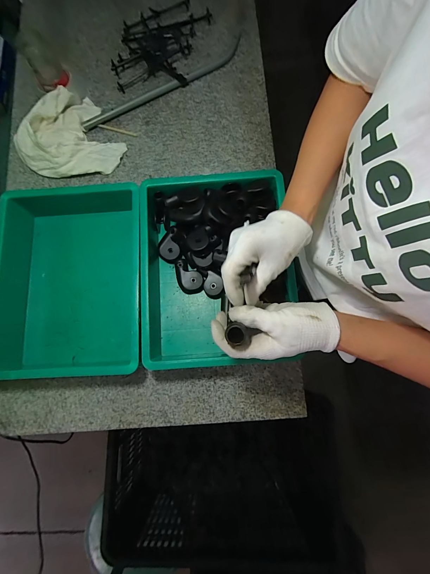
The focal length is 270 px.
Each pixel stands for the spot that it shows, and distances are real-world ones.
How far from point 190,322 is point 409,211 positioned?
0.391 m

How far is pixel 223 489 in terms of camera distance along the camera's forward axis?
785 mm

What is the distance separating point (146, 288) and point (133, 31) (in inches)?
24.25

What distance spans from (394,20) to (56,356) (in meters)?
0.641

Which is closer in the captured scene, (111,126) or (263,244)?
(263,244)

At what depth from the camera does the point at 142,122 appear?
61.4cm

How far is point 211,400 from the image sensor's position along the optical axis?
1.632 ft

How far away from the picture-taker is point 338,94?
1.080 ft

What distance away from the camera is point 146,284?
465 millimetres

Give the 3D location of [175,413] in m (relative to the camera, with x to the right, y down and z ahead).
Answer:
(-0.071, 0.229, 0.495)

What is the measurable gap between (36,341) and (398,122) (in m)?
0.620

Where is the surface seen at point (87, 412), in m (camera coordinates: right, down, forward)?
(-0.234, 0.229, 0.499)

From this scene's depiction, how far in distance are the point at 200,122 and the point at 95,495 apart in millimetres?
1350

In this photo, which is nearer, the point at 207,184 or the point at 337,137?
the point at 337,137

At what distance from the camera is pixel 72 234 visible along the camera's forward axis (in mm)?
559

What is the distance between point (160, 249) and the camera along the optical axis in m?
0.534

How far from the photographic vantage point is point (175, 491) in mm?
810

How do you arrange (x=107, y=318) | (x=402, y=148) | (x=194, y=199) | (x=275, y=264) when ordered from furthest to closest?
1. (x=107, y=318)
2. (x=194, y=199)
3. (x=275, y=264)
4. (x=402, y=148)

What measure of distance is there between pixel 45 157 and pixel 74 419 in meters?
0.520

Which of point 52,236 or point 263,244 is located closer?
point 263,244

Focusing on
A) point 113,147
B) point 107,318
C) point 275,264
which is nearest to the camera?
point 275,264

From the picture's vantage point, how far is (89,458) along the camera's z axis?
1105 millimetres

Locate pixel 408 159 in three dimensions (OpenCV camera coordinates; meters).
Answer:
(0.147, -0.097, 0.207)
